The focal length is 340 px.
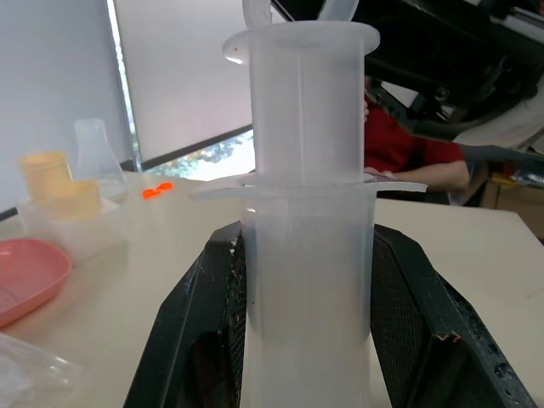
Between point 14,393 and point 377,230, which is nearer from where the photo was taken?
point 377,230

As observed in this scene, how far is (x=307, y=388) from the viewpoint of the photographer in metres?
0.091

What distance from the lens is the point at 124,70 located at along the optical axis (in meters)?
0.838

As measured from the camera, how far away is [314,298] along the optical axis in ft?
0.274

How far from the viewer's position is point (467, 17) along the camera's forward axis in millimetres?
93

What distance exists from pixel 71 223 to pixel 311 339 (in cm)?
41.2

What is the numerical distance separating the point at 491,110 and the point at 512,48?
0.89 inches

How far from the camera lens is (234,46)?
0.273ft

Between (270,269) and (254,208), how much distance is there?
0.016 metres

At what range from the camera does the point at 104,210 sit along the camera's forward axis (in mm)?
451

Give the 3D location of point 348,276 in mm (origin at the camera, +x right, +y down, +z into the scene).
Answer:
(19, 18, 83)

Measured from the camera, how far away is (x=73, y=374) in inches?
10.11

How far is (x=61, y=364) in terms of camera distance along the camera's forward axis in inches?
10.43

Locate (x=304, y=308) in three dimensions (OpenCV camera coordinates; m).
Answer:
(0.008, 0.026, 0.084)

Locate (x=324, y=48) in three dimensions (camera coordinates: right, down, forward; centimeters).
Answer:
(1.2, -3.6, 7.5)

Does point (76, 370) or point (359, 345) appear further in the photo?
point (76, 370)

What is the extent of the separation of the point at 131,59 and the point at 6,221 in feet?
1.687

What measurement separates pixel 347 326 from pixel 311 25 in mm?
74

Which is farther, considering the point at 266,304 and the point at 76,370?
the point at 76,370

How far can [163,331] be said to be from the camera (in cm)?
6.1

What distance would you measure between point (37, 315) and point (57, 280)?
0.216 ft
